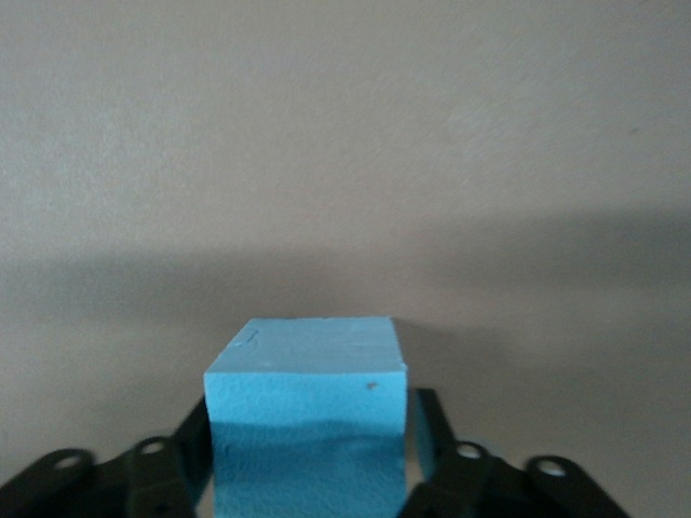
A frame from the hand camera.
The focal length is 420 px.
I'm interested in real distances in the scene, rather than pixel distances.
Tell me how far it is between the spot at (416, 122) and the spot at (165, 372). Answer in a sentence.
A string stretched from the spot at (416, 122) to the spot at (165, 372) would measure 5.5 inches.
please estimate depth for the blue block at (308, 378)
Answer in a sentence.
As far as I can tell, the blue block at (308, 378) is 4.9 inches from the camera.
Is the spot at (423, 302) set back farther from the camera than the spot at (349, 476)? True or false?
True
